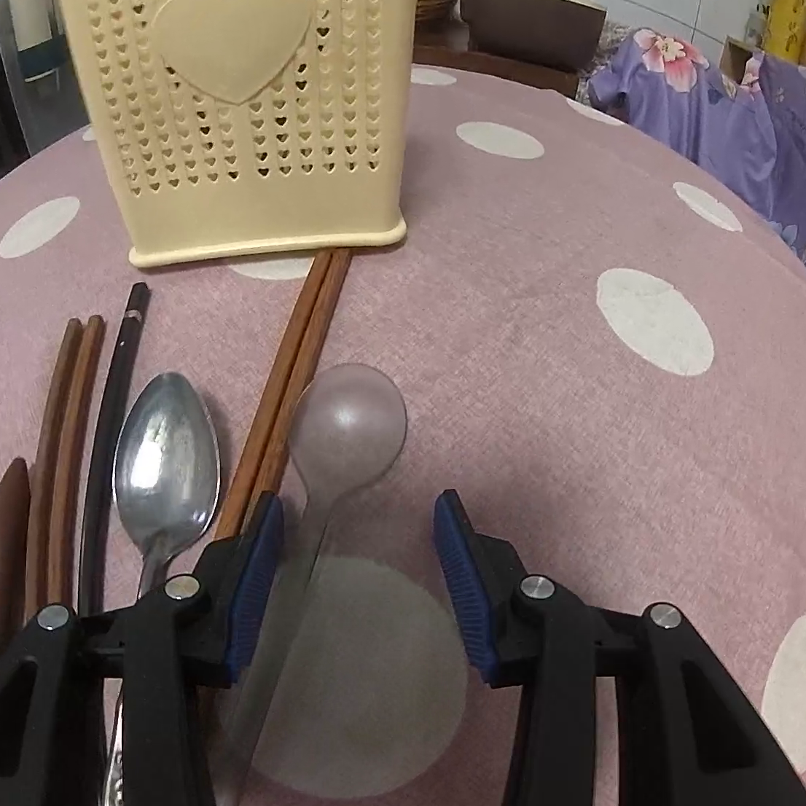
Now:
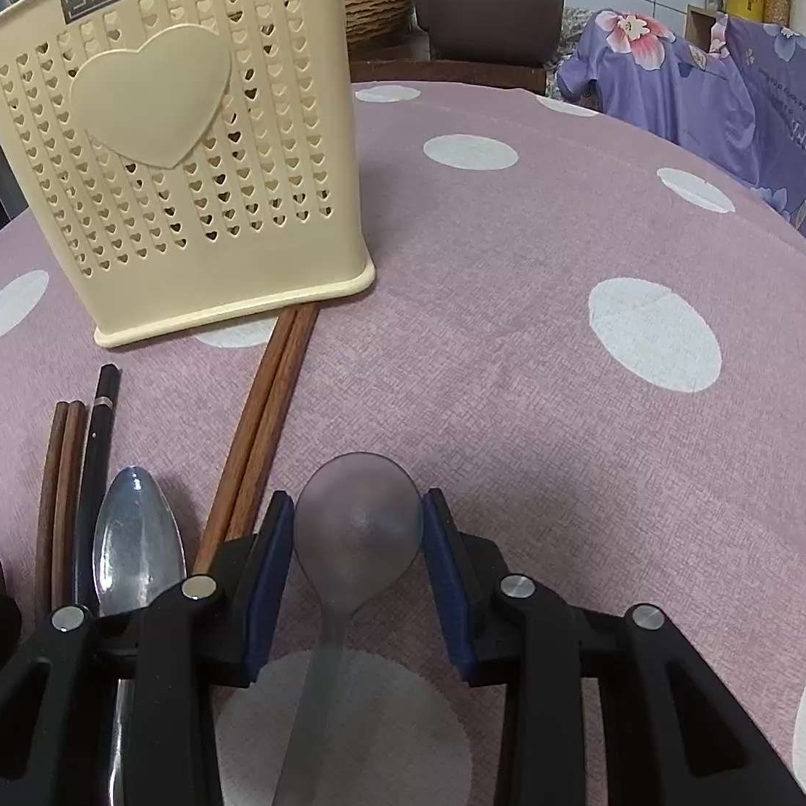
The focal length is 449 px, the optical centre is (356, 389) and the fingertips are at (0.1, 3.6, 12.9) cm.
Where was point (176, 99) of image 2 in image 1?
[255, 43]
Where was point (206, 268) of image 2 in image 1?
[252, 202]
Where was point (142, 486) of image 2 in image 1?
[176, 392]
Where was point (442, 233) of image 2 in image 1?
[467, 206]
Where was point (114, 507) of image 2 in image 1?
[144, 411]
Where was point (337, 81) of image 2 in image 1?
[402, 51]
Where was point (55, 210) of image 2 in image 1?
[116, 127]
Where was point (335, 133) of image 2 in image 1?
[393, 97]
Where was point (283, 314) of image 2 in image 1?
[319, 254]
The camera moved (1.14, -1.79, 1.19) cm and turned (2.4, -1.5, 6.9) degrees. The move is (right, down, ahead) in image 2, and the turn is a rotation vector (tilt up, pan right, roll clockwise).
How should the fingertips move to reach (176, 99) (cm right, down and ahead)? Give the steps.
Match in image 1: (255, 43)
Lens distortion: noticeable, but triangulation still works here
With the camera's turn undone = (255, 43) rotated by (-2.4, 1.5, -6.9) degrees = (232, 87)
Parallax in x = 232 - 176 = 56 px
Pixels from centre = 232 - 356 = -124 px
Depth = (focal length * move right - pixels from centre * move ahead) / parallax = (449 * 1.14 - (-124) * 1.19) / 56 = (511.86 - (-147.56)) / 56 = 659.42 / 56 = 11.8 cm
Right of the camera ~ -6.0 cm
Down from the camera ~ -9.7 cm
Offset = (right, down, depth) - fingertips = (-6.0, -9.7, 11.8) - (0.1, 3.6, 12.9) = (-6.1, -13.3, -1.1) cm
Between the fingers? no
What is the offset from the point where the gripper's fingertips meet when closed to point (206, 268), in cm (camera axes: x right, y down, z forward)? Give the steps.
Match in image 1: (252, 202)
Lens distortion: noticeable, but triangulation still works here
With the camera's turn undone = (252, 202) rotated by (-2.4, 1.5, -6.9) degrees = (246, 237)
Parallax in x = 246 - 206 = 40 px
Pixels from centre = 246 - 356 = -110 px
Depth = (focal length * move right - pixels from centre * move ahead) / parallax = (449 * 1.14 - (-110) * 1.19) / 40 = (511.86 - (-130.9)) / 40 = 642.76 / 40 = 16.1 cm
Right of the camera ~ -5.8 cm
Down from the camera ~ -4.6 cm
Offset = (right, down, depth) - fingertips = (-5.8, -4.6, 16.1) - (0.1, 3.6, 12.9) = (-5.9, -8.2, 3.2) cm
Between the fingers? no
